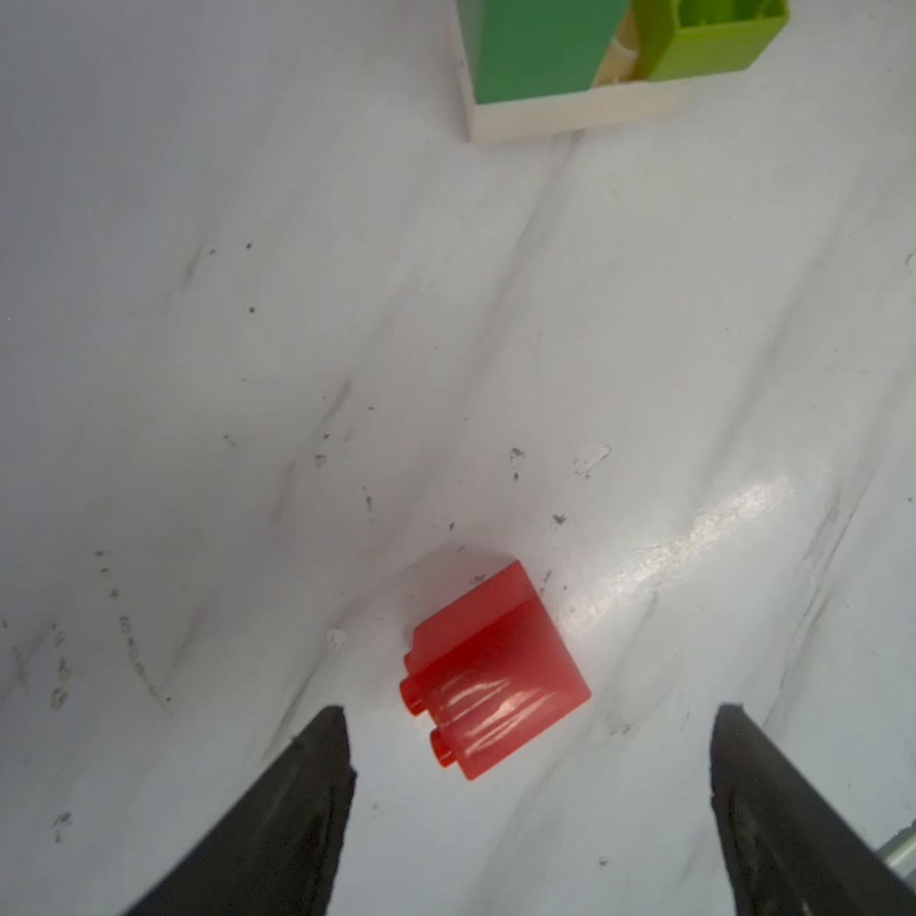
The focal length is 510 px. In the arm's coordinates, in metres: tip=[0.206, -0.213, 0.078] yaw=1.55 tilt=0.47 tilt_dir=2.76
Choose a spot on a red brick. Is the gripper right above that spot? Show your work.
Red brick: at (491, 673)
Where the gripper would land: (508, 654)
Gap right in the image ≈ -0.005 m
Gap up in the image ≈ -0.004 m
Image right, in the arm's axes = (cos(yaw), sin(yaw)) = (cos(1.55), sin(1.55)) = (0.021, 1.000)
Image up, in the arm's axes = (-sin(yaw), cos(yaw)) = (-1.000, 0.021)
Move = gap right × image right + gap up × image up = -0.005 × (0.021, 1.000) + (-0.004) × (-1.000, 0.021) = (0.004, -0.005) m
New position = tip + move = (0.206, -0.213) + (0.004, -0.005) = (0.210, -0.218) m
Distance to move = √(0.004² + (-0.005)²) = 0.006 m
Lined up (within 0.02 m)? 0.006 < 0.02, so yes
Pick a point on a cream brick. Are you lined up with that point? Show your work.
Cream brick: at (568, 120)
Where the gripper would land: (508, 654)
Gap right in the image ≈ 0.020 m
Gap up in the image ≈ 0.137 m
Image right, in the arm's axes = (cos(yaw), sin(yaw)) = (cos(1.55), sin(1.55)) = (0.021, 1.000)
Image up, in the arm's axes = (-sin(yaw), cos(yaw)) = (-1.000, 0.021)
Move = gap right × image right + gap up × image up = 0.020 × (0.021, 1.000) + 0.137 × (-1.000, 0.021) = (-0.137, 0.023) m
New position = tip + move = (0.206, -0.213) + (-0.137, 0.023) = (0.069, -0.190) m
Distance to move = √((-0.137)² + 0.023²) = 0.139 m
Lined up (within 0.02 m)? 0.139 ≥ 0.02, so no
